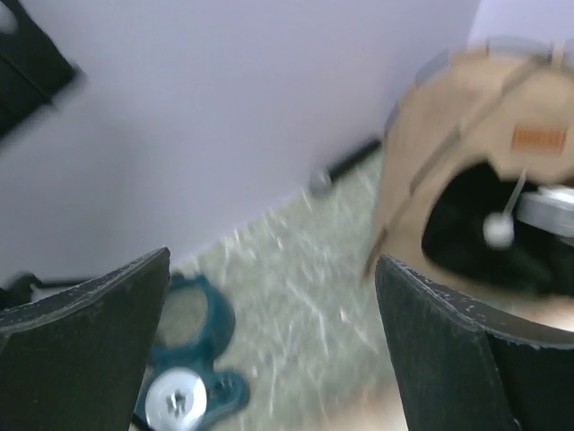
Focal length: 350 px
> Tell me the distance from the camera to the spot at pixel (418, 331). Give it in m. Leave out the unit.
0.100
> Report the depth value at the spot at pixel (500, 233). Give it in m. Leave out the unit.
0.544
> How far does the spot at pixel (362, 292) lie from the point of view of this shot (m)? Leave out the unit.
0.640
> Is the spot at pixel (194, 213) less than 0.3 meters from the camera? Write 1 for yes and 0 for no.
0
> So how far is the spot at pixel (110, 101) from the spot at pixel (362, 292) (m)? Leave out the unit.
0.506
